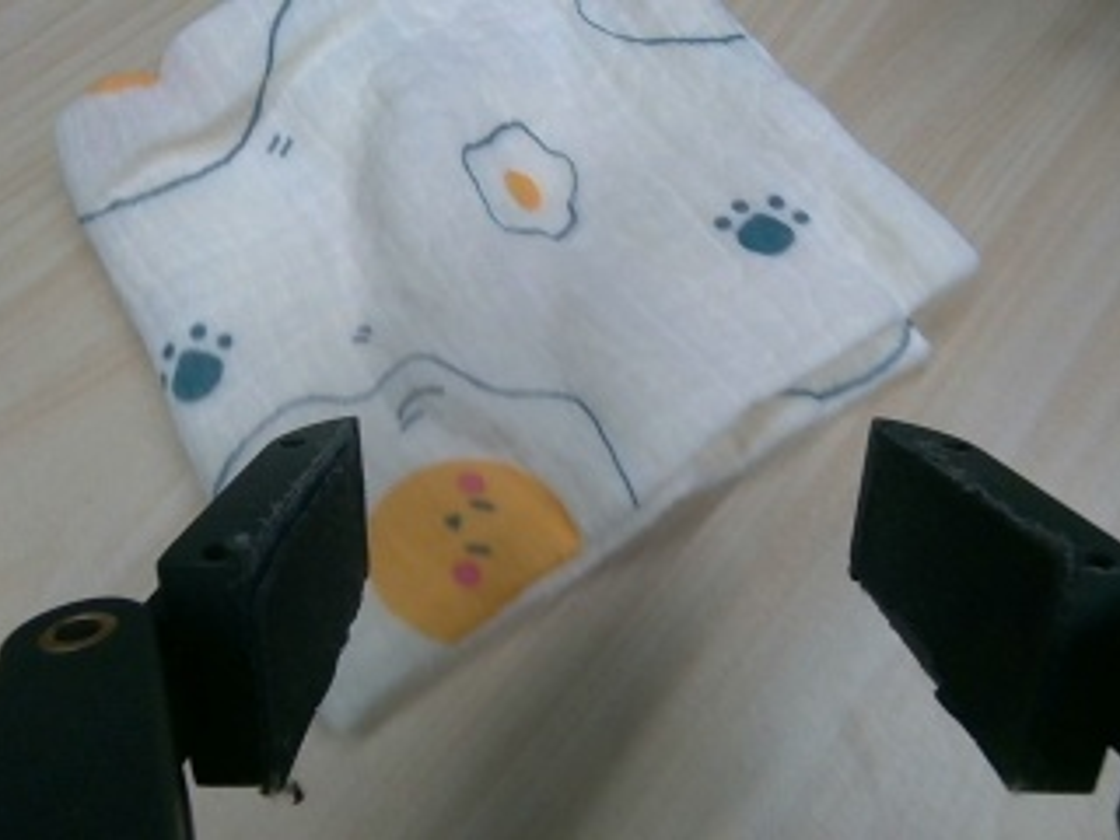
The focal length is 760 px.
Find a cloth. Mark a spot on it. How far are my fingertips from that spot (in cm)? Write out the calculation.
Where the fingertips would meet: at (615, 463), depth ≈ 11.2 cm
Cloth: at (505, 264), depth ≈ 14.9 cm
Ahead = object depth − fingertip depth = 14.9 − 11.2 = 3.7 cm
Right of the fingertips ≈ -1.8 cm
Down from the fingertips ≈ -3.7 cm
Straight-line distance = √(ahead² + right² + down²) = √(3.7² + (-1.8)² + (-3.7)²) = 5.5 cm
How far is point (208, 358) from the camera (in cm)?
14.3
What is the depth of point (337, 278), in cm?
15.1
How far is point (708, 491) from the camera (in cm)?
14.8
